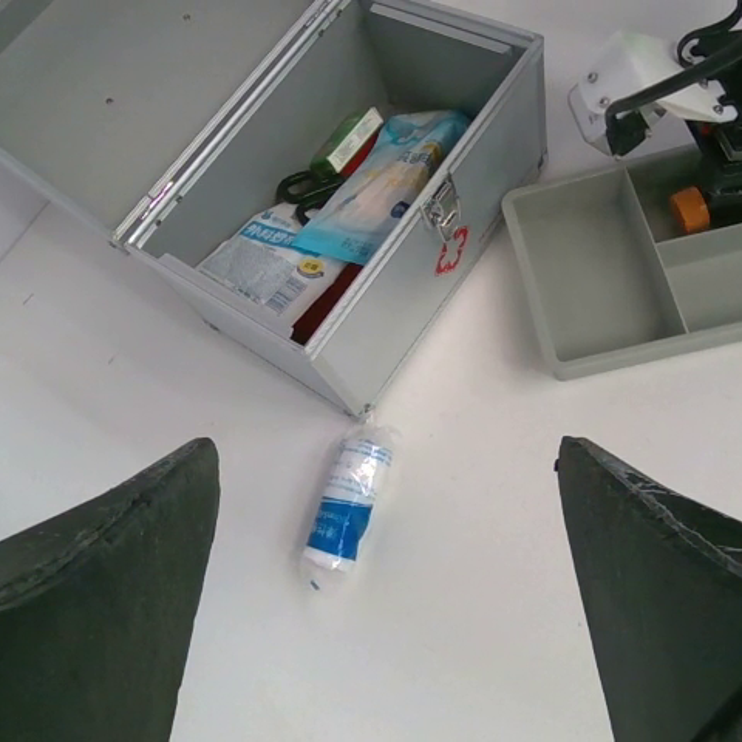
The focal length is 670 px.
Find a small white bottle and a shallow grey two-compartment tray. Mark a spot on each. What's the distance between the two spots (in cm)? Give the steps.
Small white bottle: pixel (362, 464), depth ≈ 42.2 cm
Shallow grey two-compartment tray: pixel (645, 294), depth ≈ 45.5 cm
Offset across the image ≈ 22.1 cm
Depth offset = 45.5 − 42.2 = 3.3 cm
Distance = √(offset across the image² + depth offset²) = √(22.1² + 3.3²) = 22.3 cm
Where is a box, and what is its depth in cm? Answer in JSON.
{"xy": [153, 104], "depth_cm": 46.8}
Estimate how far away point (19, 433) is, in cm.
52.8
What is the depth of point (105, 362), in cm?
53.7
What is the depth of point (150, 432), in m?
0.502
